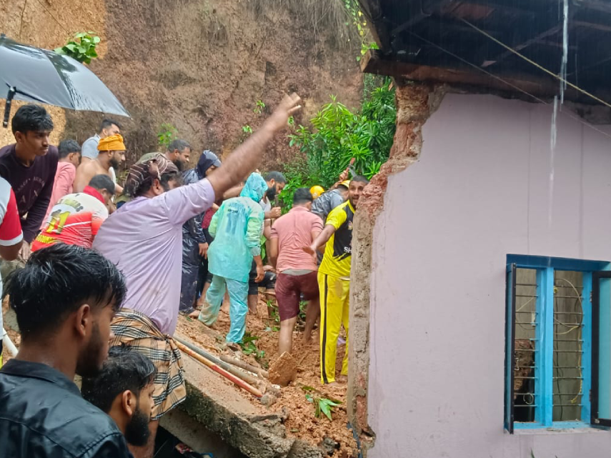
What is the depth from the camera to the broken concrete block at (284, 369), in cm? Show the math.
Edges: (283, 352), (283, 386)
True size across the line of sight ≈ 31.3 cm
Size in the image = 386 − 352 = 34 px
Focal length ≈ 720 px
Depth = focal length × true size ÷ size in the image = 720 × 31.3 ÷ 34 = 662.8 cm
